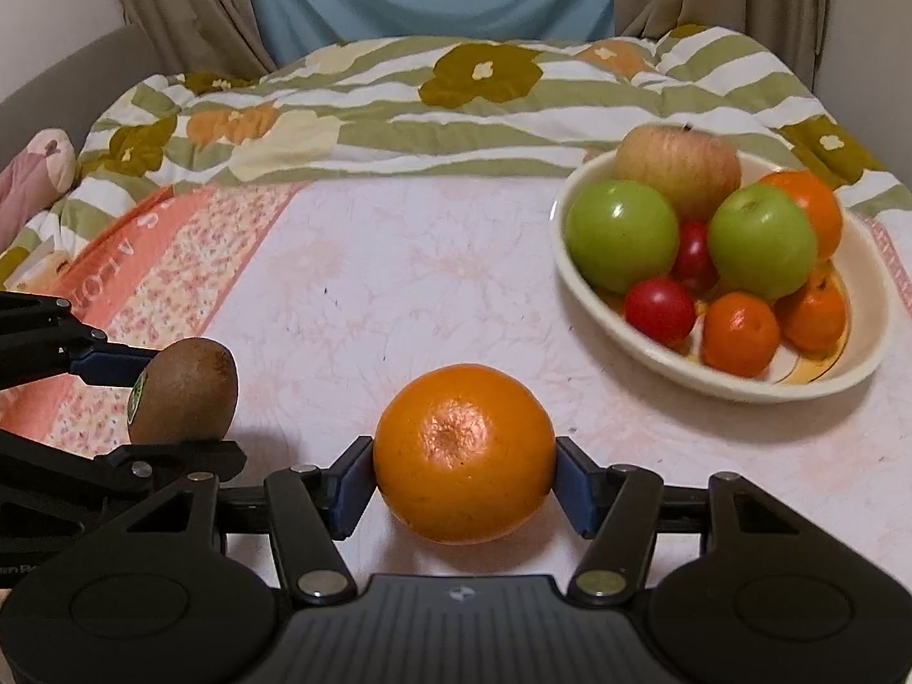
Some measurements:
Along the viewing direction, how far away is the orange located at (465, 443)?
12.0 centimeters
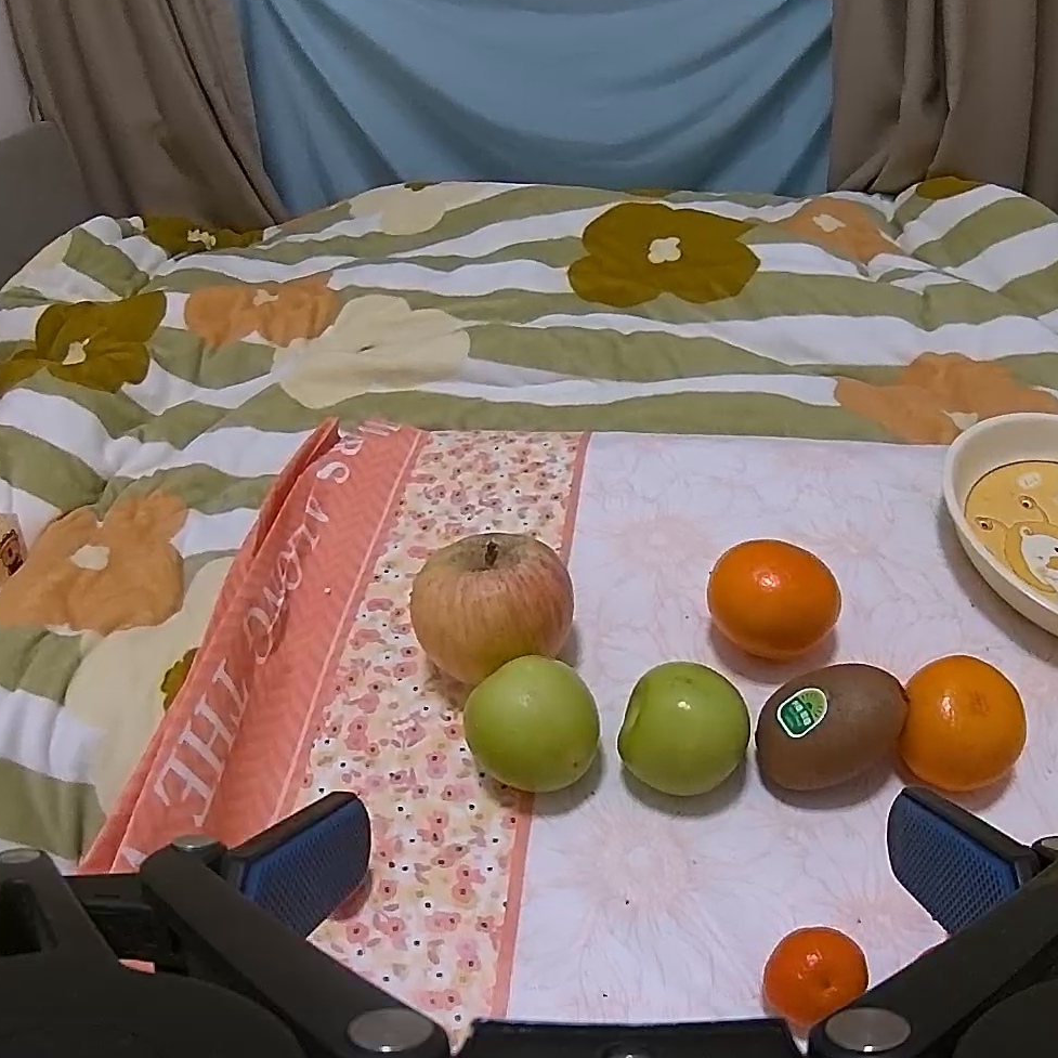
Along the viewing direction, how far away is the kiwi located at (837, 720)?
30.9 centimeters
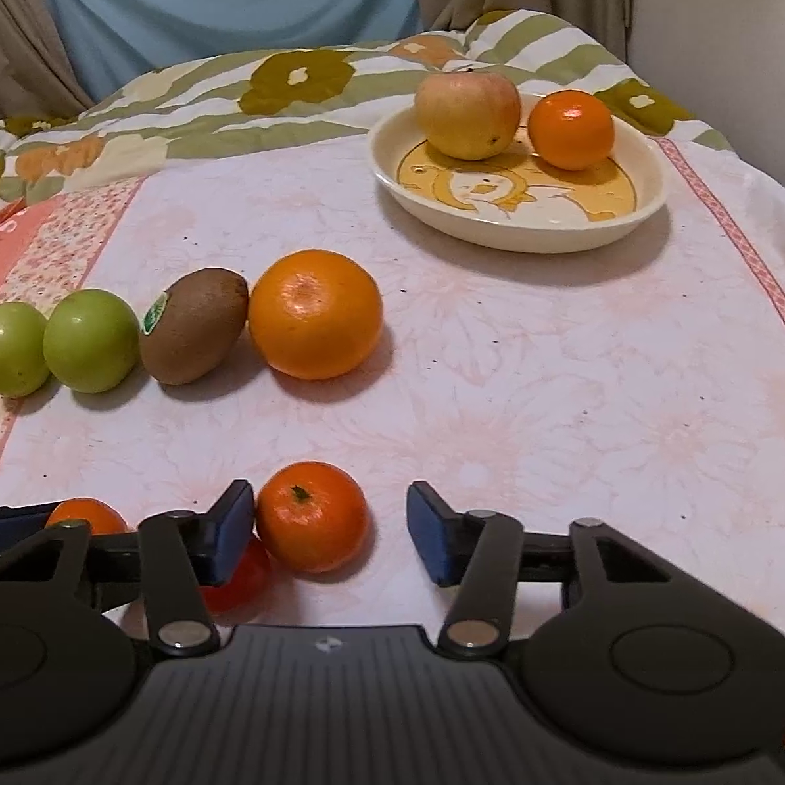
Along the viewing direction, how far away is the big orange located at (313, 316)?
19.4 centimeters
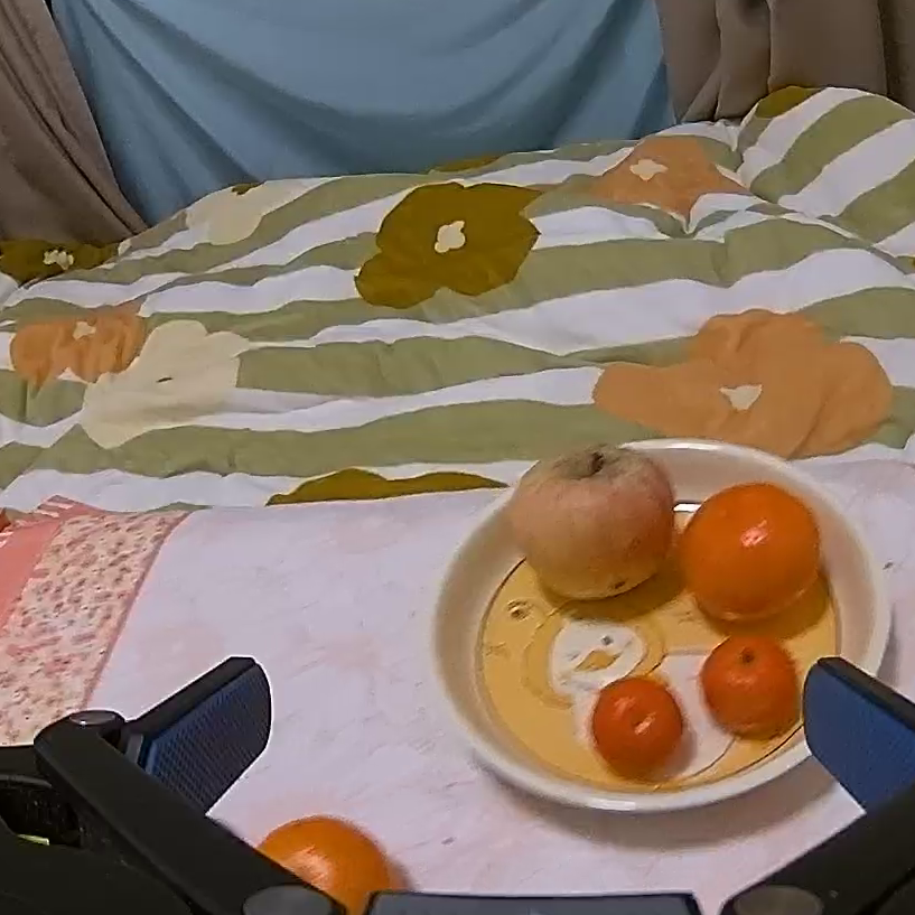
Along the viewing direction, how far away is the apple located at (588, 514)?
34.8 centimeters
